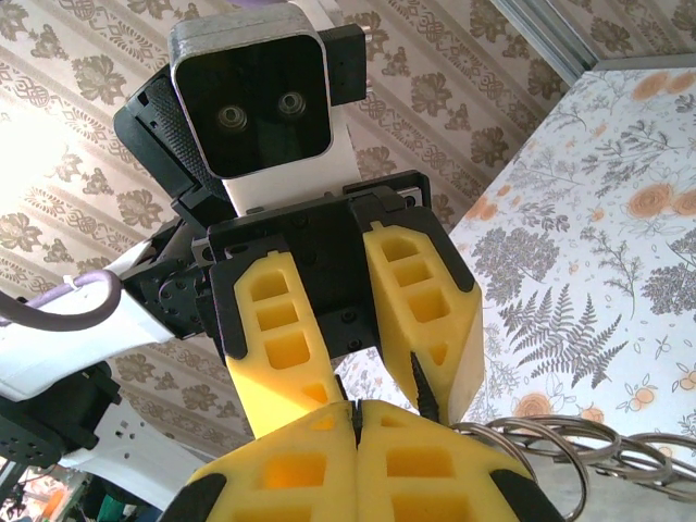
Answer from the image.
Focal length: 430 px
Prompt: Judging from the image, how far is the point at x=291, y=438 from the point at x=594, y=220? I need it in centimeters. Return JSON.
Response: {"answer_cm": 48}

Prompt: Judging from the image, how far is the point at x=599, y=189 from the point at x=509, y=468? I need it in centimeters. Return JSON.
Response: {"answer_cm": 50}

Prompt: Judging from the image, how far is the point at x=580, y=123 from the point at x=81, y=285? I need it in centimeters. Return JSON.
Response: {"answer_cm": 61}

